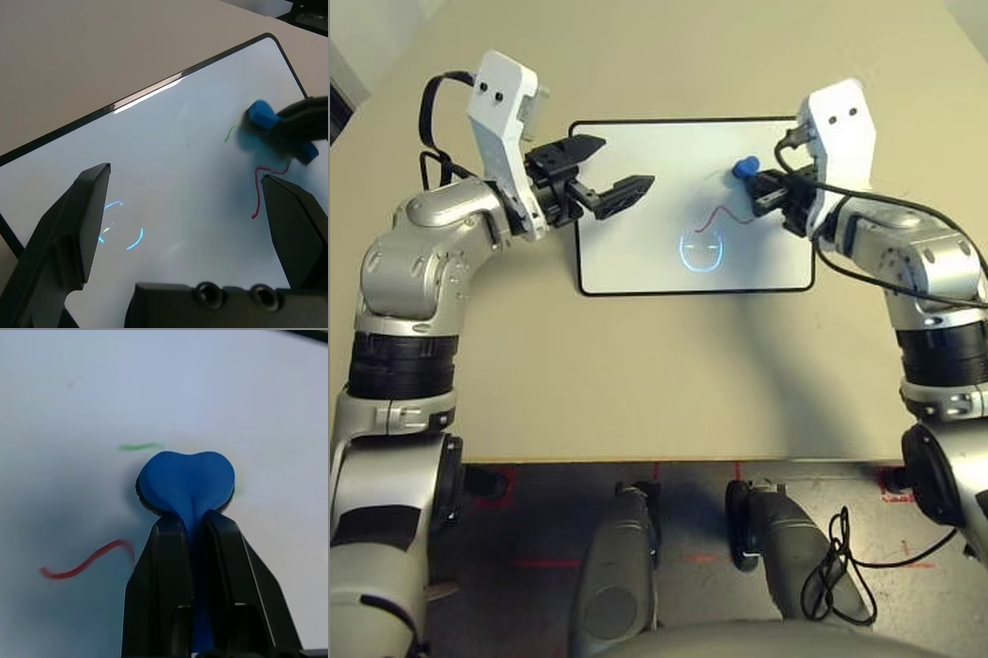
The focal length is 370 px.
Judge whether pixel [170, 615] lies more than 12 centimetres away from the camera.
no
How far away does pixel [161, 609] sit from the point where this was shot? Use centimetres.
8.2
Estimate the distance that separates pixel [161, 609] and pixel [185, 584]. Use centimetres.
1.0
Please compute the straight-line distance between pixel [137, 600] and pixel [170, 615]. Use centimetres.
1.3
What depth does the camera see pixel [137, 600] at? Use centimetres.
9.0
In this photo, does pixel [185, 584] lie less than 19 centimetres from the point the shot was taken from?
yes
